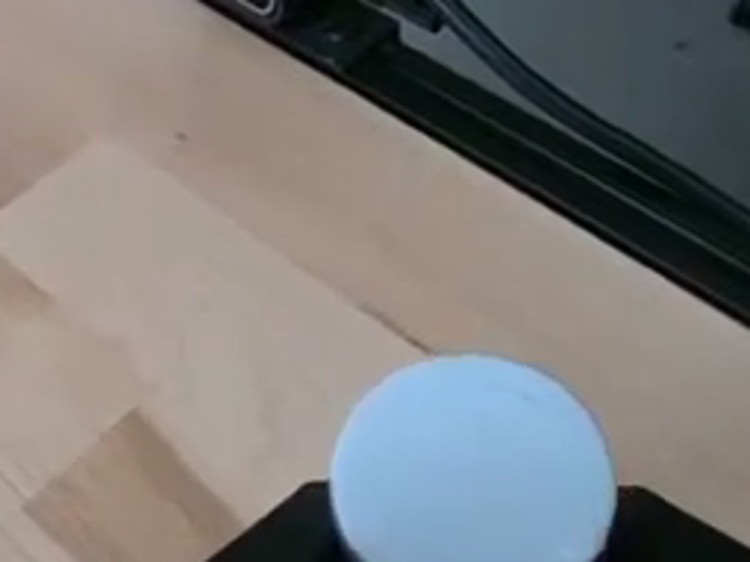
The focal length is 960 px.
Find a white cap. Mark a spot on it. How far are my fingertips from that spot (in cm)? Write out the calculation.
Where the fingertips would meet: pixel (477, 548), depth ~ 11.0 cm
White cap: pixel (472, 463), depth ~ 9.2 cm
Ahead = object depth - fingertip depth = 9.2 - 11.0 = -1.8 cm
Right of the fingertips ~ -0.2 cm
Down from the fingertips ~ -1.1 cm
Distance = sqrt(ahead**2 + right**2 + down**2) = sqrt((-1.8)**2 + (-0.2)**2 + (-1.1)**2) = 2.1 cm
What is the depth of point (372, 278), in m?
0.228
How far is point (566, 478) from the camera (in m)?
0.091
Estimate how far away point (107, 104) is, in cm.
26.2
